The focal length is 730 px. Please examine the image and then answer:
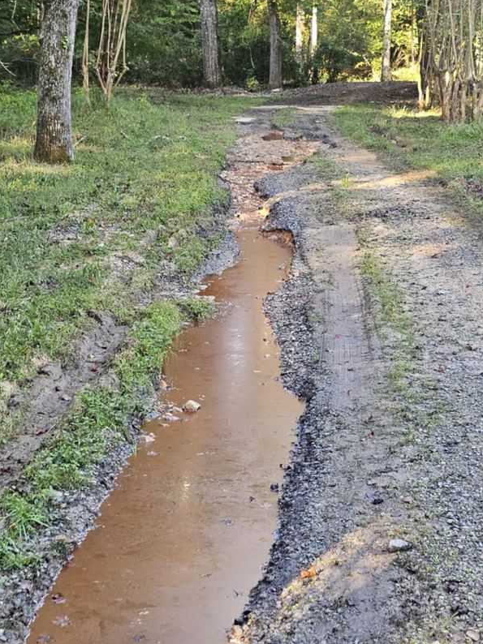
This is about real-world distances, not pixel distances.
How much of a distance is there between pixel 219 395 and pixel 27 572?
246cm

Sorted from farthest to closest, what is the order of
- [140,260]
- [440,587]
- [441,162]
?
1. [441,162]
2. [140,260]
3. [440,587]

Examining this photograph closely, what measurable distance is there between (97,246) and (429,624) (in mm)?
6028

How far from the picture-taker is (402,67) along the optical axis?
133 feet

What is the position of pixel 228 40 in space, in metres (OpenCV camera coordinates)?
(-0.57, -12.49, 32.21)

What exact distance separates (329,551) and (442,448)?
1240 millimetres

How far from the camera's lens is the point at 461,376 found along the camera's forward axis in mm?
5760

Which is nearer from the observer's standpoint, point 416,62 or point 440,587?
point 440,587

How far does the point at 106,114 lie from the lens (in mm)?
16876

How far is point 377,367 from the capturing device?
6.00 m

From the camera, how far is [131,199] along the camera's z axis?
10339mm

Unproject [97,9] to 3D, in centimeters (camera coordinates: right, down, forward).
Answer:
(-392, -849, 1975)

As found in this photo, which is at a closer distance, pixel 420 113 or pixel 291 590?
pixel 291 590

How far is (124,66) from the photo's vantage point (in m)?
18.1

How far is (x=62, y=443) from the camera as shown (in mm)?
4956

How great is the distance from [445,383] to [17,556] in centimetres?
335

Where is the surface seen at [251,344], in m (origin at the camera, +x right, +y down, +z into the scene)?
(0.09, 0.21, 7.06)

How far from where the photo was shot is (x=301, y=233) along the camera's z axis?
10.1 meters

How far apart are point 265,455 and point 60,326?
7.16ft

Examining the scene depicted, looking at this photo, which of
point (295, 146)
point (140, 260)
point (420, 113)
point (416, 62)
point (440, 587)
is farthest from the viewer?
point (416, 62)

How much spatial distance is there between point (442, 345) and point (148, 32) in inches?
718

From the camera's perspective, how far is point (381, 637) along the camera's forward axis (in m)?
3.32

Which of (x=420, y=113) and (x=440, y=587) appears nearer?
(x=440, y=587)
